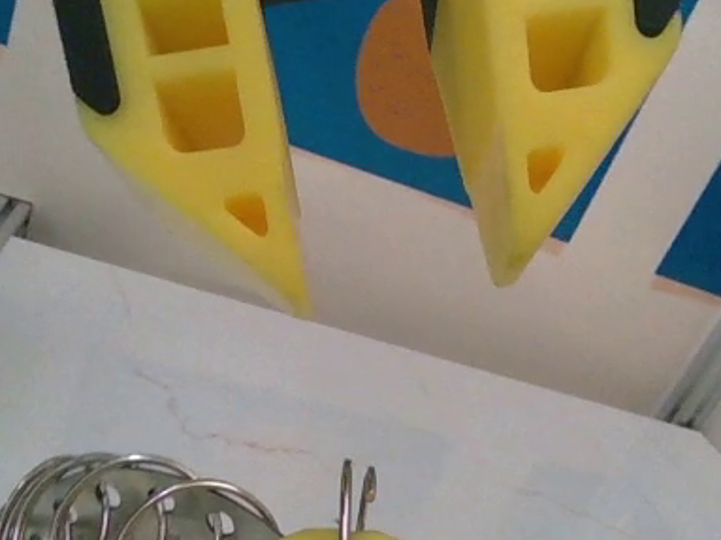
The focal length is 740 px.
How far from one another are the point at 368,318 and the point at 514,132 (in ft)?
2.106

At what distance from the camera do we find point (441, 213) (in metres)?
0.704

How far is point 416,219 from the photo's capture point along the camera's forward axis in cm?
70.1

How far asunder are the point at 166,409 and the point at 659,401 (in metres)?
0.613

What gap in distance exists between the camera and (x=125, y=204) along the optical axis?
65.0 centimetres

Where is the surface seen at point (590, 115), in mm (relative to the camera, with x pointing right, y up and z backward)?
(30, 20, -99)

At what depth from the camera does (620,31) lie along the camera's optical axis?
99 mm

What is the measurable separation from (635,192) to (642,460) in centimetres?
25.6

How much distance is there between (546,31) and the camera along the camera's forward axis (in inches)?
3.93

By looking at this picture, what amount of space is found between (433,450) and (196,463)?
190 mm

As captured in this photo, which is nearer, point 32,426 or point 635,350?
point 32,426

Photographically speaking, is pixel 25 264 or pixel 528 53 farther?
pixel 25 264

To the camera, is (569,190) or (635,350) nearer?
(569,190)

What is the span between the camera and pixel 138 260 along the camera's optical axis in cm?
67.5

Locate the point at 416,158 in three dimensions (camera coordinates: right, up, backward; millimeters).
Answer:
(51, 100, -677)

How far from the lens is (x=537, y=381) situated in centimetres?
80.7

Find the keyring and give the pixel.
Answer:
[115, 539]

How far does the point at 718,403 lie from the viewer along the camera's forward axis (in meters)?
0.823
